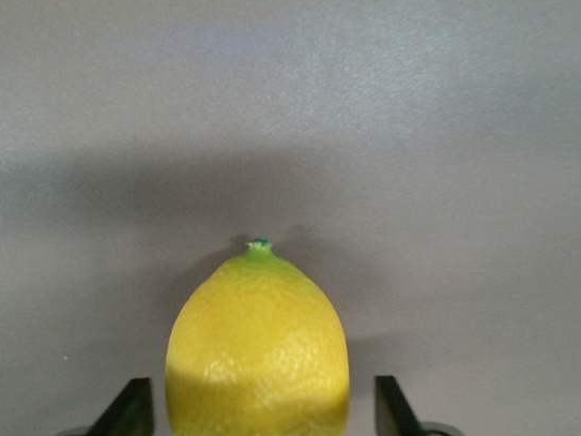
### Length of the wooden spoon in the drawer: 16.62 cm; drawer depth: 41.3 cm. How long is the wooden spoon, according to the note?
16.62 cm

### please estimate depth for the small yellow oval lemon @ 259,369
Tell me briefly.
12.3 cm, roughly.

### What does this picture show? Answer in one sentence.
It shows a lemon on a grey surface between the two dark fingers of a gripper.

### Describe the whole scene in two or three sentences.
A yellow lemon with a greenish tip rests on a plain grey surface, partly cut off by the bottom edge of the photo. Two dark gripper fingers show at the bottom, one on either side of it. Soft shadows fall across the otherwise bare surface.

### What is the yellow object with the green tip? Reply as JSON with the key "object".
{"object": "lemon"}

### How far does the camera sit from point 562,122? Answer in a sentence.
That's 16.2 cm.

